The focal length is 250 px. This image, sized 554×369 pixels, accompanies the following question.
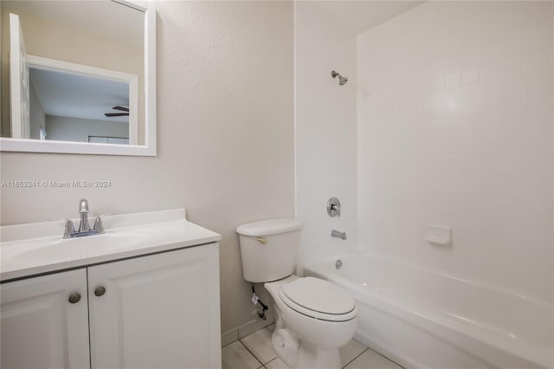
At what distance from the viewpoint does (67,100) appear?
43.3 inches

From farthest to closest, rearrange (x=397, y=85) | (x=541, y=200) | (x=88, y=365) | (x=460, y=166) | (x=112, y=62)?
(x=397, y=85)
(x=460, y=166)
(x=541, y=200)
(x=112, y=62)
(x=88, y=365)

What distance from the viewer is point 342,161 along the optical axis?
218 cm

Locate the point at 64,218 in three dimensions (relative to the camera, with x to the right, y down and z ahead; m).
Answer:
(-0.91, 0.15, 1.07)

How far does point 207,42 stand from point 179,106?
1.43ft

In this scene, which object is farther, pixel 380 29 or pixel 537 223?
pixel 380 29

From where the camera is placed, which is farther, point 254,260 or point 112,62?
point 254,260

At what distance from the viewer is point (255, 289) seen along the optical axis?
1689 millimetres

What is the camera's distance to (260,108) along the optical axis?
168 cm

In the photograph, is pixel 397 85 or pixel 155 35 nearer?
pixel 155 35

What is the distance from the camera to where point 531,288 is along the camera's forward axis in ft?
4.81

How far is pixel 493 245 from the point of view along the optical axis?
160 centimetres

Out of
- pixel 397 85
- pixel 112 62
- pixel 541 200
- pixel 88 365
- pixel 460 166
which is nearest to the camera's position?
pixel 88 365

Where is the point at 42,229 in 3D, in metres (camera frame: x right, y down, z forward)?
(-0.96, 0.18, 1.02)

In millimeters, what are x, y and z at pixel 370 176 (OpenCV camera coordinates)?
(837, -74, 2234)

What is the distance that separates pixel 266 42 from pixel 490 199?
1808 mm

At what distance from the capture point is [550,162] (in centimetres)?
141

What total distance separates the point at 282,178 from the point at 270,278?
0.68 m

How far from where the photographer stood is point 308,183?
1950mm

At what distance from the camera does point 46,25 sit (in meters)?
1.06

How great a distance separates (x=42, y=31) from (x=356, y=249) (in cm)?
247

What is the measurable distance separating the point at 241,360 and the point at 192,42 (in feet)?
6.05

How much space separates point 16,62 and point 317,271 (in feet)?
6.24
